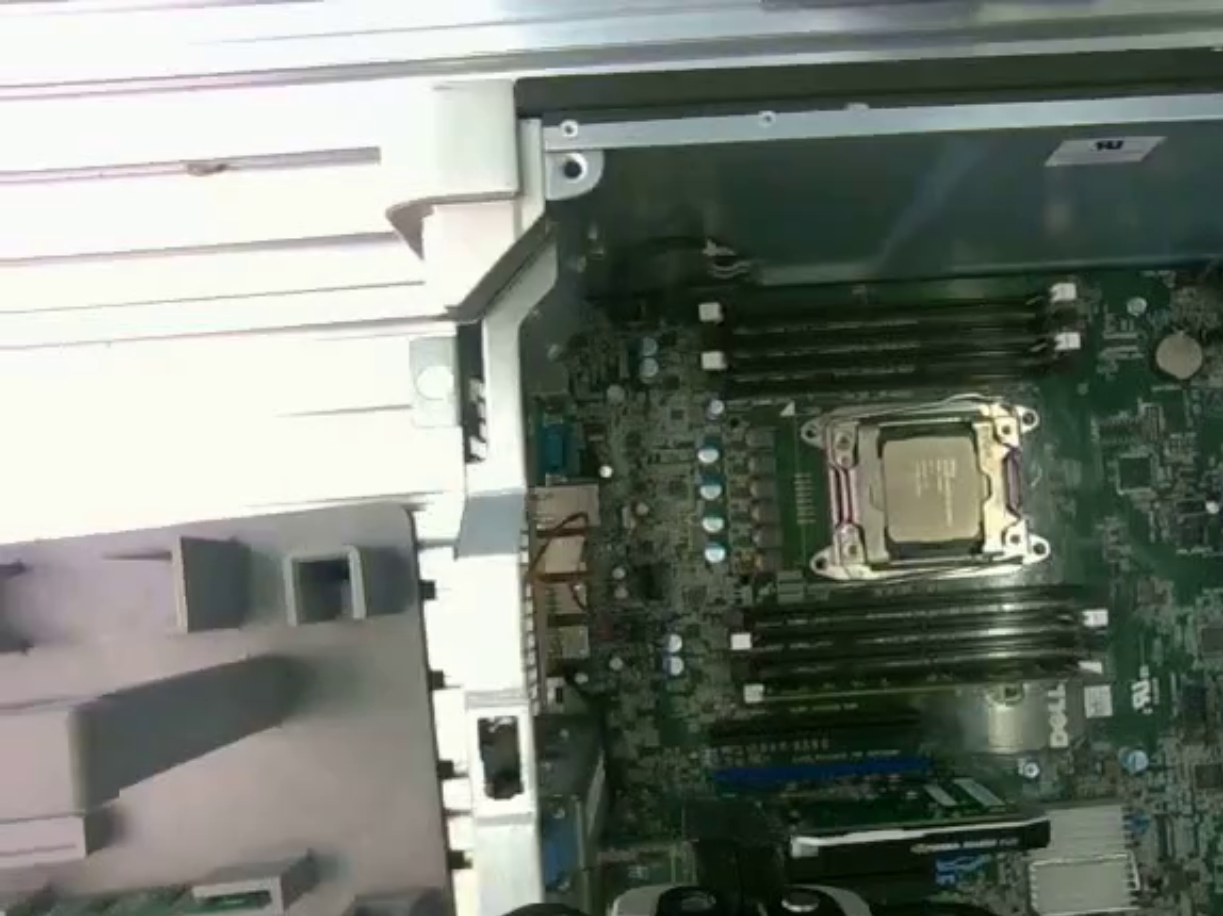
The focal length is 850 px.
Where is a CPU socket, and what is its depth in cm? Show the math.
Pixel: (925, 491)
Endpoints: (831, 496), (1020, 482)
Size in pixels = sqrt((1020 - 831)^2 + (496 - 482)^2) = 190 px
True size ≈ 8.1 cm
Depth = focal length * true size / size in pixels = 850 * 8.1 / 190 = 36.2 cm
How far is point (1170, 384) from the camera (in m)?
0.363
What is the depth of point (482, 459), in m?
0.223
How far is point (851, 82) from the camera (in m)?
0.214
